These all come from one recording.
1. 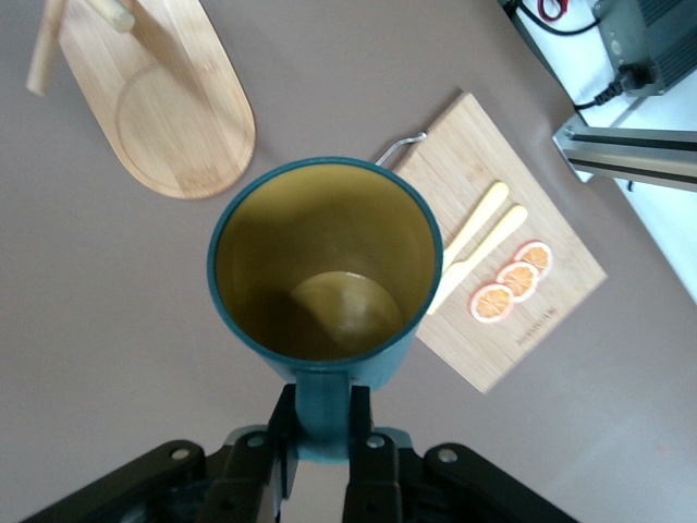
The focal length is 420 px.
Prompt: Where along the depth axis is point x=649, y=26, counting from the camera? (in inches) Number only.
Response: 17.5

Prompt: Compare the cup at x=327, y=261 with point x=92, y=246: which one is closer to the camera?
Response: cup at x=327, y=261

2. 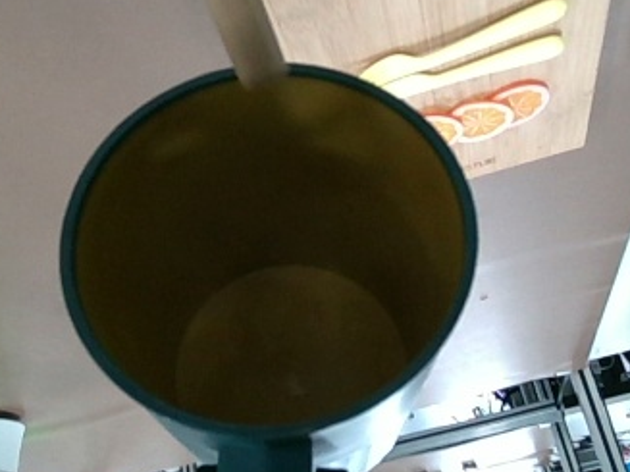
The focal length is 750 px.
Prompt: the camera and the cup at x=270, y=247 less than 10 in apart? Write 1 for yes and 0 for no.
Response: 1

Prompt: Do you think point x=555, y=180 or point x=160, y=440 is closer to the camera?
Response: point x=555, y=180

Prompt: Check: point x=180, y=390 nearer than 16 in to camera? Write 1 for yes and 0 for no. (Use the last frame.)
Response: 1

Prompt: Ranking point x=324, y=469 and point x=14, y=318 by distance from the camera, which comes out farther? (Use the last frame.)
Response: point x=14, y=318

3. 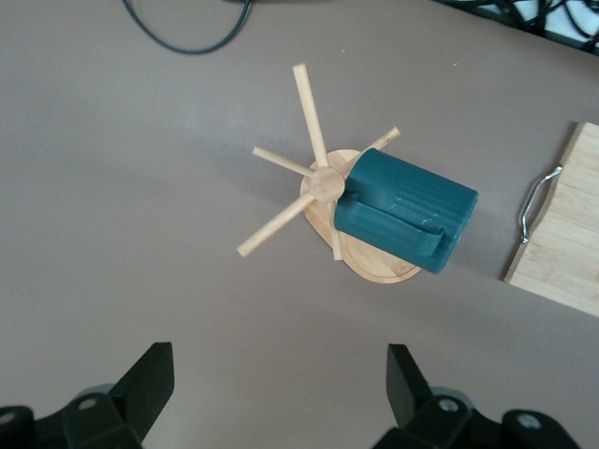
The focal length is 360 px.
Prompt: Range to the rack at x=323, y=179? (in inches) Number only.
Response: 9.6

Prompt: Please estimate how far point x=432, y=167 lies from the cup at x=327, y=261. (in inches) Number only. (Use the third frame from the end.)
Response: 11.8

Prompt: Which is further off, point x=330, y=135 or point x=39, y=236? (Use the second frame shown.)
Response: point x=39, y=236

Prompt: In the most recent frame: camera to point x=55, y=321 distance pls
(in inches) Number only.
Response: 23.7

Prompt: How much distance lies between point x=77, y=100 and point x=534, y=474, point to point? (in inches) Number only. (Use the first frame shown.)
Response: 32.6

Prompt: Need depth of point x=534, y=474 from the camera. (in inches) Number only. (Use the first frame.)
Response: 28.0

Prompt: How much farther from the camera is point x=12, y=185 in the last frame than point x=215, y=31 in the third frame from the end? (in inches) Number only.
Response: 7.2

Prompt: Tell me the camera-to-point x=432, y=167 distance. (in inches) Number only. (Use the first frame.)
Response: 18.7

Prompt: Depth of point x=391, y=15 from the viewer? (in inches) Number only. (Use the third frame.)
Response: 19.5

